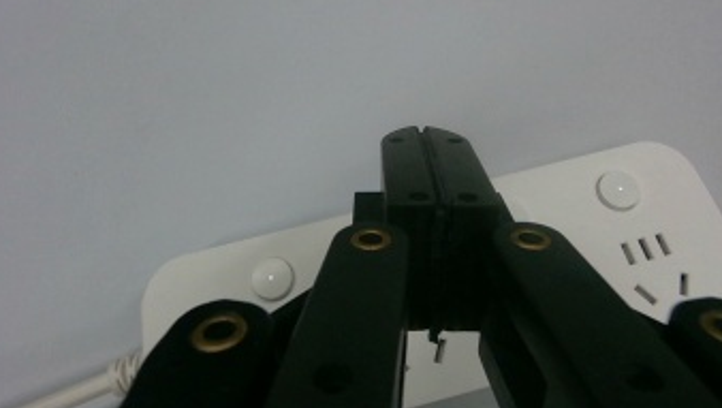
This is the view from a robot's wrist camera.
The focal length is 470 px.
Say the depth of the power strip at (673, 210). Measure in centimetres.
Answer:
I'd estimate 15.8 centimetres.
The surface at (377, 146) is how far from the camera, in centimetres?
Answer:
21.3 centimetres, roughly.
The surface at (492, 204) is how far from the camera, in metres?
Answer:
It's roughly 0.085 metres from the lens.
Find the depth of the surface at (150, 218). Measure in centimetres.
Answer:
Maybe 21.0 centimetres.
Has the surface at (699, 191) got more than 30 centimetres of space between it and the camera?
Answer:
nope
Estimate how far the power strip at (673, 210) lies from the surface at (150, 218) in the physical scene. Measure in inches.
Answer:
Roughly 8.3 inches.
